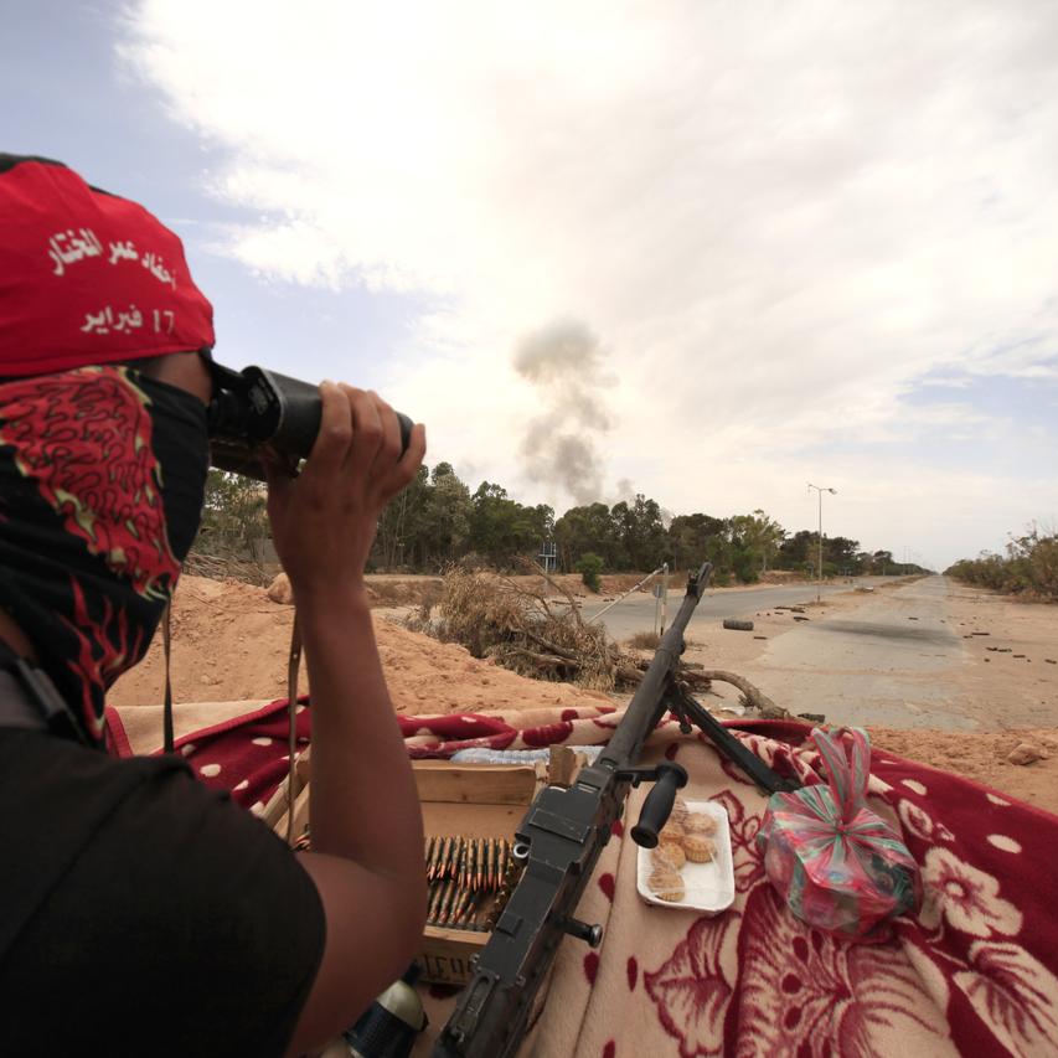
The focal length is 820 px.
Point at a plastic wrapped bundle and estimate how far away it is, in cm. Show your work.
Position in the image: (839, 849)
Edge pixels: (811, 733), (862, 939)
Size in pixels = √((862 − 811)² + (939 − 733)²) = 212 px
Physical size ≈ 26.1 cm
Distance from the camera = focal length × physical size / size in pixels = 820 × 26.1 / 212 = 101.0 cm
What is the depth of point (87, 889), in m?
0.386
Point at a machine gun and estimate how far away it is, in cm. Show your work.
Position in the image: (576, 849)
Edge pixels: (457, 1053), (708, 563)
Size in pixels = √((708 − 457)² + (1053 − 563)²) = 551 px
Physical size ≈ 57.2 cm
Distance from the camera = focal length × physical size / size in pixels = 820 × 57.2 / 551 = 85.1 cm
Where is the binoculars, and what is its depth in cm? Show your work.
Position in the image: (266, 418)
Edge pixels: (207, 417), (413, 424)
Size in pixels = √((413 − 207)² + (424 − 417)²) = 206 px
Physical size ≈ 14.5 cm
Distance from the camera = focal length × physical size / size in pixels = 820 × 14.5 / 206 = 57.7 cm
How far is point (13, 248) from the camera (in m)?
0.488
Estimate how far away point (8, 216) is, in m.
0.491
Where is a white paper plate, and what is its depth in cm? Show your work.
Position in the image: (697, 875)
Edge pixels: (670, 906), (727, 814)
Size in pixels = √((727 − 670)² + (906 − 814)²) = 108 px
Physical size ≈ 14.2 cm
Distance from the camera = focal length × physical size / size in pixels = 820 × 14.2 / 108 = 107.8 cm
